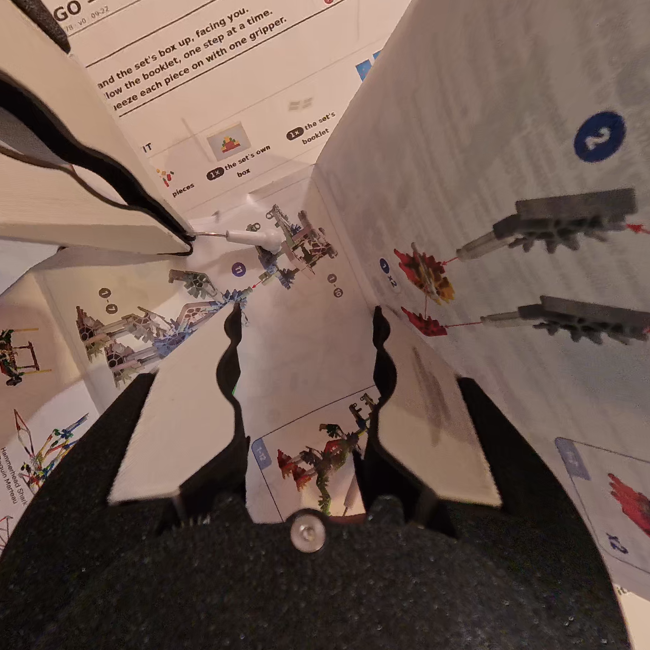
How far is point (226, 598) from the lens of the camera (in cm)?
4.1

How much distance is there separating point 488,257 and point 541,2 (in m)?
0.045

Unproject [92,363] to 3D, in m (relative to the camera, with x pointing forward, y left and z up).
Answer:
(0.130, 0.105, -0.018)

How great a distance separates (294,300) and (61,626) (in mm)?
130

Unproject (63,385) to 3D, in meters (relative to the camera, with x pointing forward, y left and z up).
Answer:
(0.123, 0.112, -0.026)

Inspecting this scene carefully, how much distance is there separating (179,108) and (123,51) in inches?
1.56

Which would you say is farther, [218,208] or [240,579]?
[218,208]

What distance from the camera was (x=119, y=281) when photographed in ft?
0.461

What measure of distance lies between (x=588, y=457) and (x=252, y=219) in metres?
0.155

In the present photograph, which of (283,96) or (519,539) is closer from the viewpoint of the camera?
(519,539)

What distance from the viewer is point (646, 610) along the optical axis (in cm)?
15.3

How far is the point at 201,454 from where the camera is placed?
0.065 m

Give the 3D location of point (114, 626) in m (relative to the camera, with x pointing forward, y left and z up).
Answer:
(0.038, 0.029, -0.041)

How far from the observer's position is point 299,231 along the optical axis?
15.5 centimetres

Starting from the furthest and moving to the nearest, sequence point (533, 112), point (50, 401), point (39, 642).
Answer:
1. point (50, 401)
2. point (533, 112)
3. point (39, 642)

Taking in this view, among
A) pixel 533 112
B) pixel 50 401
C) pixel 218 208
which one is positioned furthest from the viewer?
pixel 218 208

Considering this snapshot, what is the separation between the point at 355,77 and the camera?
157 mm

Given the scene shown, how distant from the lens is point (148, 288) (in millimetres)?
144

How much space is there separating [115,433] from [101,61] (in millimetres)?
190

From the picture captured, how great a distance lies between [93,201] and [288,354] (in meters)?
0.096

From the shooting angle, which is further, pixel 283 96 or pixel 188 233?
pixel 283 96

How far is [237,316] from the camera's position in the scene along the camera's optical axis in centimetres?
12.6

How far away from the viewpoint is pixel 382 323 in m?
0.125
